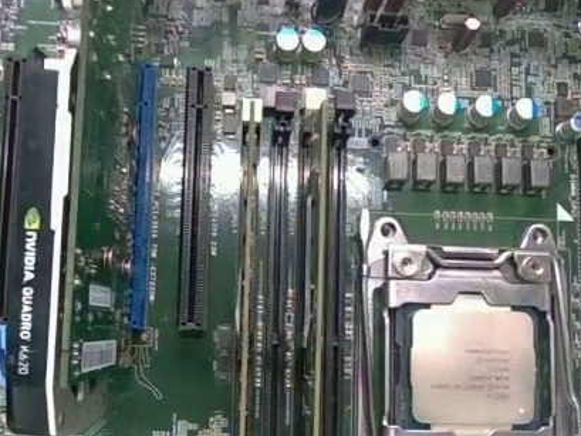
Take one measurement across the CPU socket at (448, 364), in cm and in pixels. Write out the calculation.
Physical size ≈ 7.6 cm
Edge pixels: (358, 364), (571, 364)
Size in pixels = 571 - 358 = 213 px
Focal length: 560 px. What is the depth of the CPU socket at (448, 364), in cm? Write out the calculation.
Distance = focal length · physical size / size in pixels = 560 · 7.6 / 213 = 20.0 cm
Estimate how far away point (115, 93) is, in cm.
15.4
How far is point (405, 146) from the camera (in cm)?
20.3
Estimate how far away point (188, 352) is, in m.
0.192
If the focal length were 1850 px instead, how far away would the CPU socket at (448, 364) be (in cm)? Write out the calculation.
Distance = focal length · physical size / size in pixels = 1850 · 7.6 / 213 = 66.0 cm
